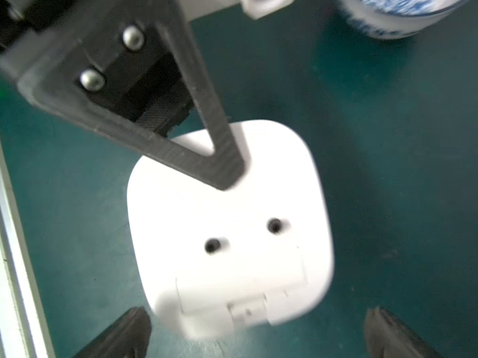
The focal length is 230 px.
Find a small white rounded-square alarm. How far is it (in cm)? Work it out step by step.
Pixel: (235, 251)
Endpoints: (134, 249), (325, 209)
Size in pixels = √((325 − 134)² + (249 − 209)²) = 195 px
Physical size ≈ 9.0 cm
Distance from the camera = focal length × physical size ÷ size in pixels = 230 × 9.0 ÷ 195 = 10.6 cm
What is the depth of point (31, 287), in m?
0.223
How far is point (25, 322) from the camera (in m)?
0.218
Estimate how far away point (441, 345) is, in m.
0.185
